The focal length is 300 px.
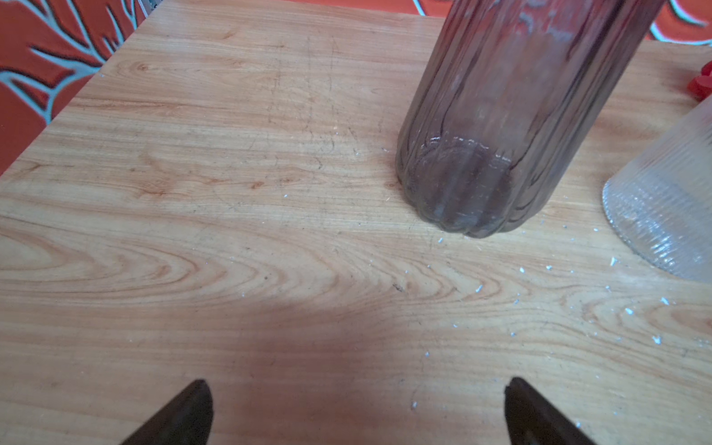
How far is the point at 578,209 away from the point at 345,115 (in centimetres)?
19.4

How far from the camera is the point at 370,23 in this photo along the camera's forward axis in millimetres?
349

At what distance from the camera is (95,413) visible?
144 mm

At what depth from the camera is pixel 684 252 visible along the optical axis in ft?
0.62

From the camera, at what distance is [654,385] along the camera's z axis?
16.2 cm

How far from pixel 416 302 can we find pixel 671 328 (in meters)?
0.15

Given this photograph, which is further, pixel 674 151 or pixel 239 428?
pixel 674 151

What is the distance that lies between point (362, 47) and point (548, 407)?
1.091 feet

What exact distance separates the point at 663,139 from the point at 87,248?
37.0 cm

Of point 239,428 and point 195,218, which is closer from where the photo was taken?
point 239,428

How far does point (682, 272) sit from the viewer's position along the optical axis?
19.6 centimetres

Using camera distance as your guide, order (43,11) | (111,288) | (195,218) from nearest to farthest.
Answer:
1. (111,288)
2. (195,218)
3. (43,11)

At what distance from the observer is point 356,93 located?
0.921ft

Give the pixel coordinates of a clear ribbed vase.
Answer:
(702, 186)

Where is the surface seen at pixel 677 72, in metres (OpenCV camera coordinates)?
(0.349, -0.152, 0.327)

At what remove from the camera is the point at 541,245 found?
0.20 metres

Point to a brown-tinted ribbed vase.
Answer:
[501, 102]

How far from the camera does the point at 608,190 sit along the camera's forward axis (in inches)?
8.86

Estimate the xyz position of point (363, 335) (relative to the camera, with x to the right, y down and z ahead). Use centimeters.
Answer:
(0.4, 5.9, 16.9)
